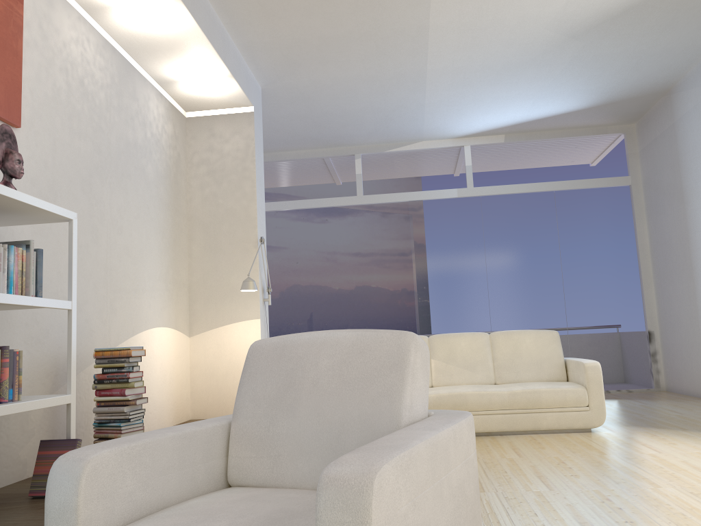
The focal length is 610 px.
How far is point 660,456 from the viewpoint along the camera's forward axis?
3870 millimetres

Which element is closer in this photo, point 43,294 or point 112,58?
point 43,294

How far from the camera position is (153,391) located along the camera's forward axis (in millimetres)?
5022

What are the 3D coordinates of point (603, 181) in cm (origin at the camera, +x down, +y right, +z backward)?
(-110, 344, -825)

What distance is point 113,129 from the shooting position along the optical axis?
4613 mm

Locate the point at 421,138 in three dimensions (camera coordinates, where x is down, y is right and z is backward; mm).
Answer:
(-1733, 983, -8423)

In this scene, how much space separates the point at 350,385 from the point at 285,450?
0.28 meters

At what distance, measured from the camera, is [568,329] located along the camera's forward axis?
8.08 metres

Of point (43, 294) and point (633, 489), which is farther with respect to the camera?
point (43, 294)

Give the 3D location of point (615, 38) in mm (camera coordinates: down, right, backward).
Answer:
(-2154, 2548, -5832)

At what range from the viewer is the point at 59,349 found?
3736mm

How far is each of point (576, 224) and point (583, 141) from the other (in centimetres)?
132

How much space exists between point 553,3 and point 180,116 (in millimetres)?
3610

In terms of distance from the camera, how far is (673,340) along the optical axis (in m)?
7.50

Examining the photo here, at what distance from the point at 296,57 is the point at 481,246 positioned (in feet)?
12.5

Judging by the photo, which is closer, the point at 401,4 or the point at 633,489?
the point at 633,489

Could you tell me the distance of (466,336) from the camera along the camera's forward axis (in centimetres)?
575

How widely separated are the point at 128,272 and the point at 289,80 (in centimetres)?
283

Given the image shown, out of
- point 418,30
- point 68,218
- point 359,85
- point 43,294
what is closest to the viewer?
point 68,218

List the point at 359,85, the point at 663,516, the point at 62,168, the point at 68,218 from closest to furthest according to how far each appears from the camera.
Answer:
1. the point at 663,516
2. the point at 68,218
3. the point at 62,168
4. the point at 359,85

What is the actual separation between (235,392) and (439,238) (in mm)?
3838

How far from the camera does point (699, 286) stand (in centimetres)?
674

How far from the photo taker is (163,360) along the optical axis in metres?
5.28
